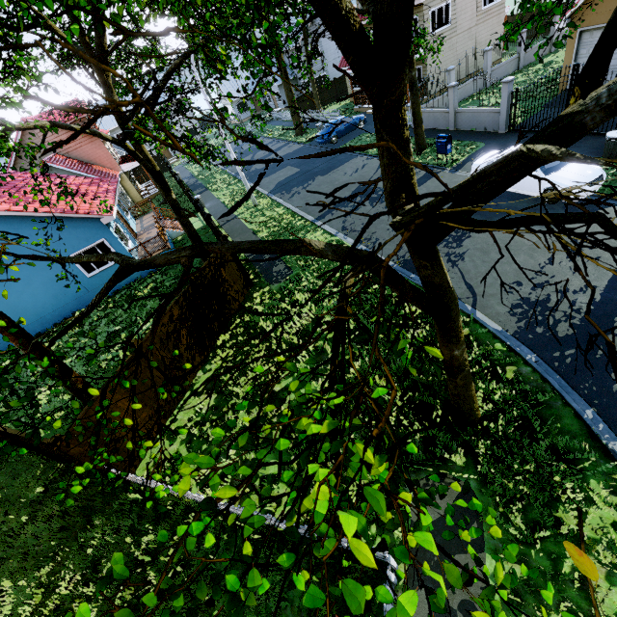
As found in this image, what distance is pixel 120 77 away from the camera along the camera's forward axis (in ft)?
2.66

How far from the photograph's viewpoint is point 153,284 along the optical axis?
16.8 meters

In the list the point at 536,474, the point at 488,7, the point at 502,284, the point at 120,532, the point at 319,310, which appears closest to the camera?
the point at 502,284

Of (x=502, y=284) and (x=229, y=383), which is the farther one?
(x=229, y=383)

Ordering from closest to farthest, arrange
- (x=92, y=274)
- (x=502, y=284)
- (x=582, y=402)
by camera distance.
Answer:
(x=502, y=284)
(x=582, y=402)
(x=92, y=274)

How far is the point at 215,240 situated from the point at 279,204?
4.76m

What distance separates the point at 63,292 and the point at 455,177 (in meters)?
21.3

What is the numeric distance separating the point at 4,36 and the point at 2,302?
11.7m

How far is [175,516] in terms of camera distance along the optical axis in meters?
7.29

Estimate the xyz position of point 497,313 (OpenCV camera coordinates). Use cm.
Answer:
(539, 15, 878)

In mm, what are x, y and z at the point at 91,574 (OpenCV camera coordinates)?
(-4952, 6050, 7027)

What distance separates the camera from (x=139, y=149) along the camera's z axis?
12.6 meters

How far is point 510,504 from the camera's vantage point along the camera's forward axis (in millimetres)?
5699

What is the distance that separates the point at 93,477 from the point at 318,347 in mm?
6553

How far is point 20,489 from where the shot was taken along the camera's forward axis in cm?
916

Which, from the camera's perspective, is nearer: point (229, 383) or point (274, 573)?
point (274, 573)

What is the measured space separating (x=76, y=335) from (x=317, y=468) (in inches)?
720

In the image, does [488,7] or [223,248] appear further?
[488,7]

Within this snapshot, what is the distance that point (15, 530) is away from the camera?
835 centimetres

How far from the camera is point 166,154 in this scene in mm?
44938

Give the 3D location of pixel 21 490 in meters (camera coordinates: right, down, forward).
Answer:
(-8.56, 5.43, 9.21)

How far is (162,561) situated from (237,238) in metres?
14.9

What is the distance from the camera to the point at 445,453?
255 inches
